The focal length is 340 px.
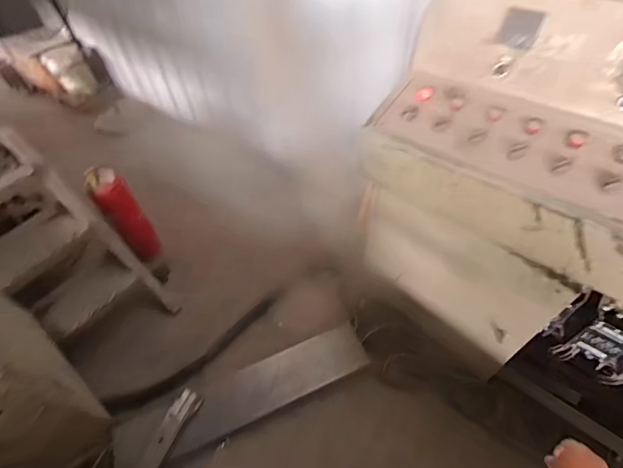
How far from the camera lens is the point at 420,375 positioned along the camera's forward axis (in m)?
1.327

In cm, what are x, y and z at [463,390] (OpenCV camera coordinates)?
(54.9, 56.5, 123.3)

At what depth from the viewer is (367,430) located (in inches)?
48.97

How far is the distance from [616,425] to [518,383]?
28.3cm

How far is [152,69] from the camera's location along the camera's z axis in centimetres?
243.1

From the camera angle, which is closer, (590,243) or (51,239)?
(590,243)

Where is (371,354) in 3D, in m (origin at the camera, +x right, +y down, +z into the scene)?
(0.248, 0.499, 1.418)

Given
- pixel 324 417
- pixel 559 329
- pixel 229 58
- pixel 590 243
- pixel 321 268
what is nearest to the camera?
pixel 590 243

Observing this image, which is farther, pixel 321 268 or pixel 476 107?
pixel 321 268

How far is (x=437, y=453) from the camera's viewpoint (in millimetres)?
1147

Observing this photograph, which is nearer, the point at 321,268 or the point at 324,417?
the point at 324,417

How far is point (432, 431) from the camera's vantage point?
1.183m

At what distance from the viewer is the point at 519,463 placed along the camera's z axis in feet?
3.400

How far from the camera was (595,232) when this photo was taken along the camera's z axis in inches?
24.82

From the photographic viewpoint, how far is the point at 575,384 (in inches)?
46.66

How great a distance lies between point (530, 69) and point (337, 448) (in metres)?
1.297

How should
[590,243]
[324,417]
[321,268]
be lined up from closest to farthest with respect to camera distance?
[590,243]
[324,417]
[321,268]

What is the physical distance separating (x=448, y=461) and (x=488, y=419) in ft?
0.636

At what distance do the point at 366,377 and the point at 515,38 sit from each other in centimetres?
120.2

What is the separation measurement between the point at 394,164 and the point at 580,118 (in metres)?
0.383

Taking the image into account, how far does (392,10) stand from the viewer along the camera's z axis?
3.977 ft

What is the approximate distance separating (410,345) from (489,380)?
0.292 metres

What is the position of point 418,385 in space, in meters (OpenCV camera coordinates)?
(0.413, 0.587, 1.319)
